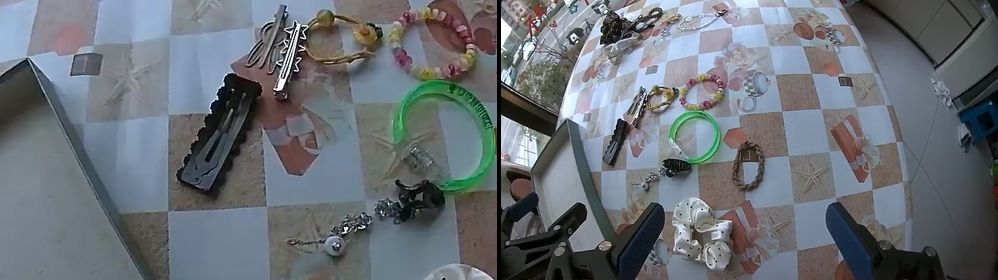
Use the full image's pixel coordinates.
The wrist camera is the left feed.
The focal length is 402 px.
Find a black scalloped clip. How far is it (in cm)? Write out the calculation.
Position in the image: (221, 143)
Endpoints: (194, 189), (249, 80)
Apparent size = sqrt((249 - 194)^2 + (189 - 80)^2) = 122 px
Actual size ≈ 8.2 cm
Depth = focal length * actual size / apparent size = 402 * 8.2 / 122 = 27.0 cm
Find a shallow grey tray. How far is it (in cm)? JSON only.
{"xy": [39, 258], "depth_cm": 25.3}
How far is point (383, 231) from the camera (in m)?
0.241
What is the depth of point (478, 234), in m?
0.232
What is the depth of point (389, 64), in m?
0.266
